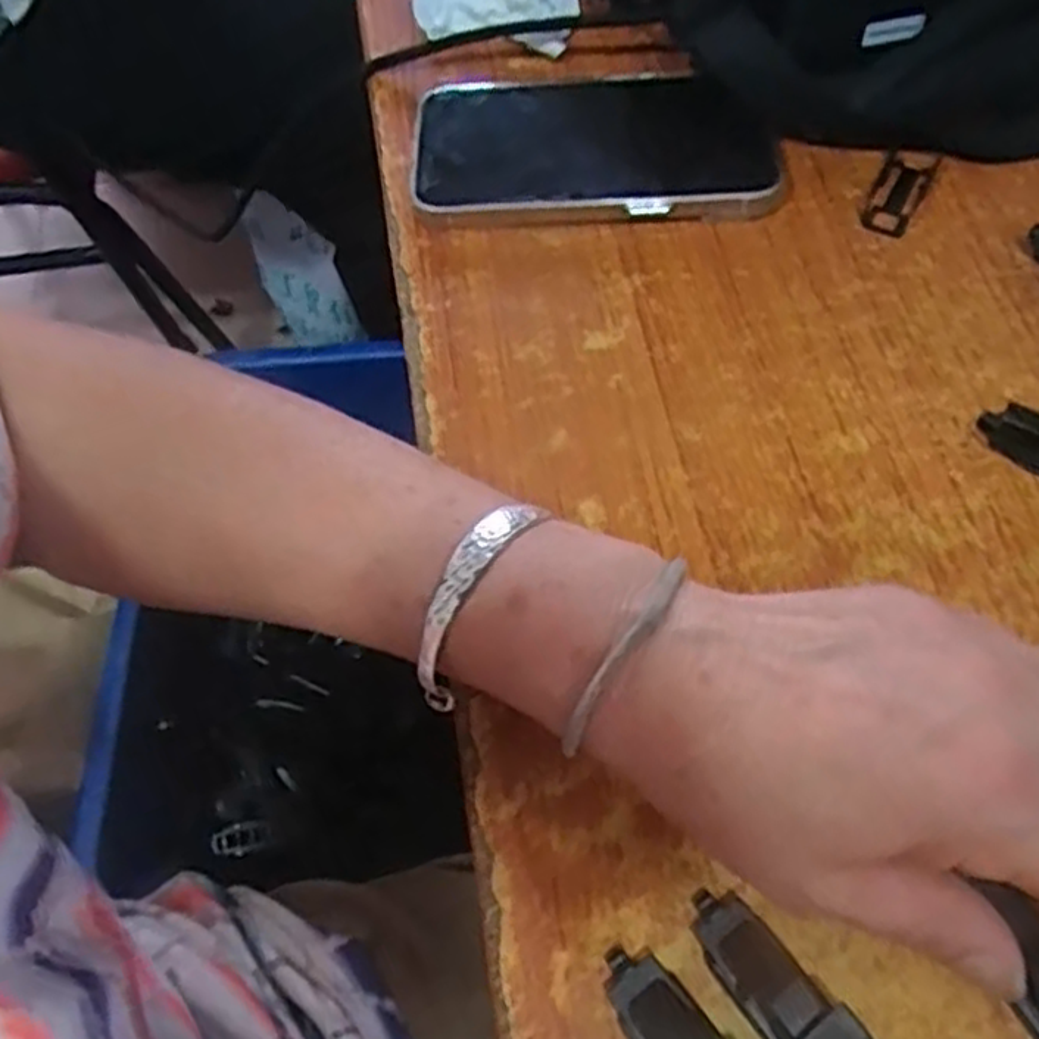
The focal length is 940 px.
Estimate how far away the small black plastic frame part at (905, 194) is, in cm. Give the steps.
Edges: (917, 153), (877, 234)
Actual size across the view ≈ 3.6 cm
Apparent size = √((917 − 877)² + (234 − 153)²) = 90 px
Depth = focal length × actual size ÷ apparent size = 940 × 3.6 ÷ 90 = 37.6 cm
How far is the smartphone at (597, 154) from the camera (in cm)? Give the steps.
Edges: (415, 150), (782, 152)
Actual size across the view ≈ 15.2 cm
Apparent size = √((782 − 415)² + (152 − 150)²) = 367 px
Depth = focal length × actual size ÷ apparent size = 940 × 15.2 ÷ 367 = 38.9 cm
